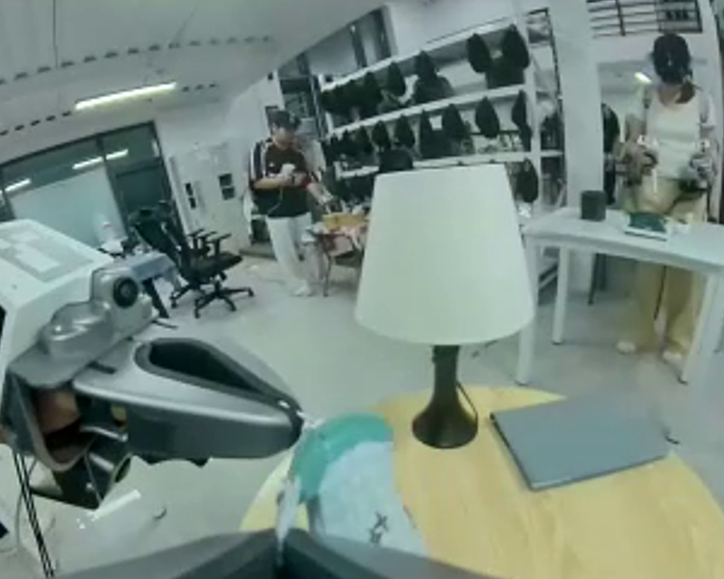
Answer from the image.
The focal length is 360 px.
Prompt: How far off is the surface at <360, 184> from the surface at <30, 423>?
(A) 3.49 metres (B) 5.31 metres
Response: (A)

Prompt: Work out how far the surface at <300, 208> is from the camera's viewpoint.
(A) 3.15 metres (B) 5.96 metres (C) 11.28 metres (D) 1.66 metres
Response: (A)

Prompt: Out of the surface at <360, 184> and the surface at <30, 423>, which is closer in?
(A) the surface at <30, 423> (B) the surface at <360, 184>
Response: (A)

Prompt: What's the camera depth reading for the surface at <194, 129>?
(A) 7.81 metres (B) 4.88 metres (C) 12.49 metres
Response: (B)

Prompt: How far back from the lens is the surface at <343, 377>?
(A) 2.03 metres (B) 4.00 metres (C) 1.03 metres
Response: (A)

